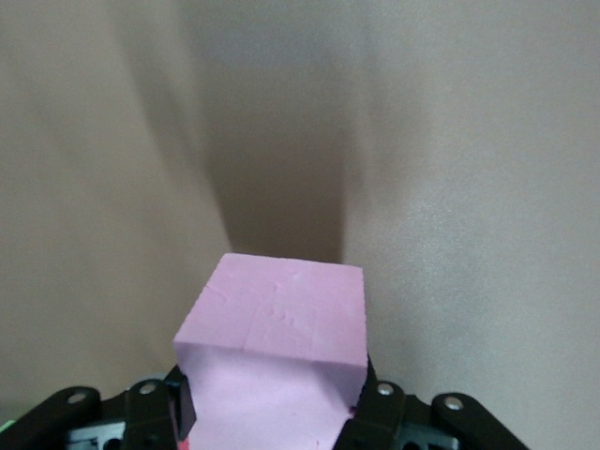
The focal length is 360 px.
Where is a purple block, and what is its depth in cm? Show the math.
Pixel: (269, 342)
Endpoints: (175, 352), (366, 352)
Span in pixels = 366 - 175 = 191 px
True span ≈ 6.3 cm
Distance = focal length * true span / span in pixels = 360 * 6.3 / 191 = 11.9 cm
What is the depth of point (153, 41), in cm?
18.8
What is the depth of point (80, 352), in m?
0.291
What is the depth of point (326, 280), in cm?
15.3
